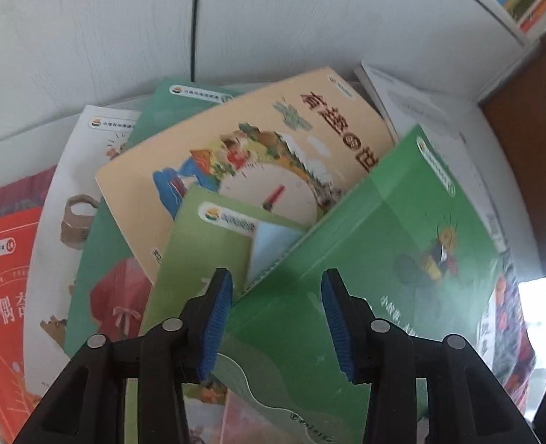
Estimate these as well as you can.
What is the Euclidean distance between the surface at 444,45 and the surface at 104,104?
Answer:
Approximately 15.6 inches.
What is the Euclidean distance between the surface at 81,140 and the surface at 175,44?
Answer:
Approximately 4.0 inches.
What is the Euclidean distance between the surface at 403,101 and the surface at 360,102?
Answer:
Approximately 3.1 inches.
I need to know: is the surface at 81,140 over 3 inches from the camera? Yes or no?
Answer:
yes
Out of the surface at 175,44 and the surface at 360,102, which is closer in?
Answer:
the surface at 175,44
